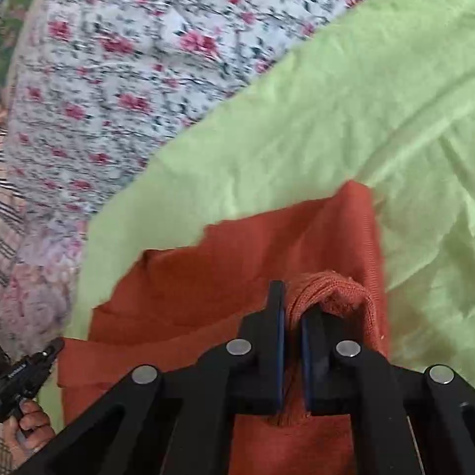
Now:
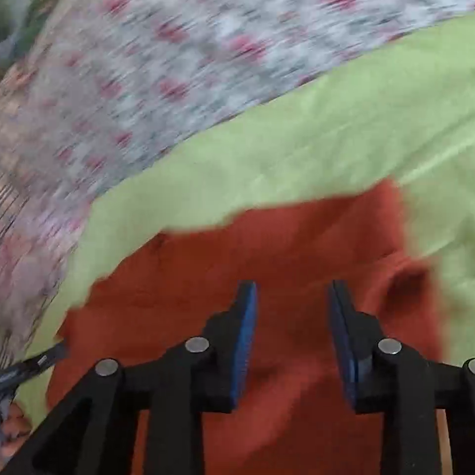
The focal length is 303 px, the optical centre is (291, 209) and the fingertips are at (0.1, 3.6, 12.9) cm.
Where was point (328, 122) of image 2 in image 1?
[296, 108]
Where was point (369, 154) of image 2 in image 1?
[342, 142]
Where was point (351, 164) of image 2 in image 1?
[323, 158]
